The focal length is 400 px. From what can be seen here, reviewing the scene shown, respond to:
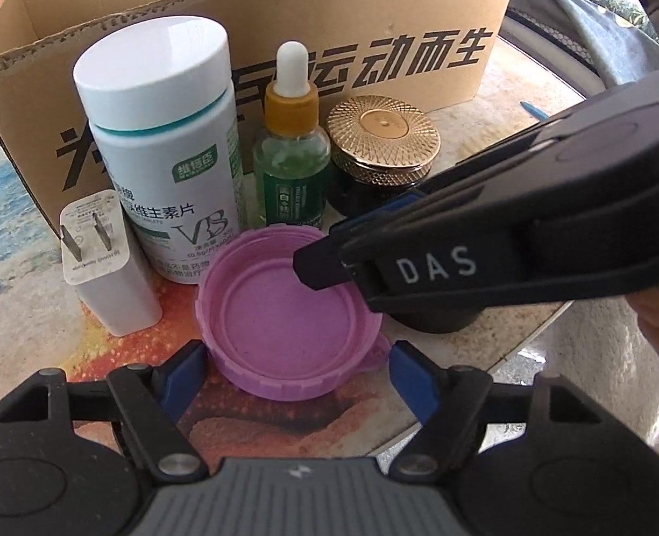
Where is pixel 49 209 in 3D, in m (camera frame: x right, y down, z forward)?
(-0.127, -0.026, 0.150)

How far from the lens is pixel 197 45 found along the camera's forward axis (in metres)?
0.10

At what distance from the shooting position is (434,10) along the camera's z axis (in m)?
0.18

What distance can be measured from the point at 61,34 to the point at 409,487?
16.0 cm

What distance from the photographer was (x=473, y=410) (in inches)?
3.18

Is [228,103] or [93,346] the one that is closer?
[228,103]

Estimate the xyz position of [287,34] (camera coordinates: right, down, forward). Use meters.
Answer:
(-0.017, -0.102, 0.154)

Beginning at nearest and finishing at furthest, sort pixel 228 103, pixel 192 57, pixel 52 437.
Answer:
pixel 52 437 < pixel 192 57 < pixel 228 103

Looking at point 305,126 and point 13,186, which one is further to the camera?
point 13,186

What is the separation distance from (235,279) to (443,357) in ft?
0.31

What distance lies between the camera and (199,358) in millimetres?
127

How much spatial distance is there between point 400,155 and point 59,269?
0.18 meters

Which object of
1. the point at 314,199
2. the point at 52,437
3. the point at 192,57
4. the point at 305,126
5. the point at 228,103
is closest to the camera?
the point at 52,437

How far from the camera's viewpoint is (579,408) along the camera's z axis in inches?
2.98

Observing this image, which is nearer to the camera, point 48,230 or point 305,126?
point 305,126

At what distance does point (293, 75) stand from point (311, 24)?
5.3cm

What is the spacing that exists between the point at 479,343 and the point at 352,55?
152 mm

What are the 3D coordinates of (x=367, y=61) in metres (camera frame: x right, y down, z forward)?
(0.022, -0.109, 0.193)

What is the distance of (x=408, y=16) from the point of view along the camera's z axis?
179 mm

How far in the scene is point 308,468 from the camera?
6.1 centimetres

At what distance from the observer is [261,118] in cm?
18.6

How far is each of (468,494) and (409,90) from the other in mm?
234

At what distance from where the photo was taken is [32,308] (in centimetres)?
15.8
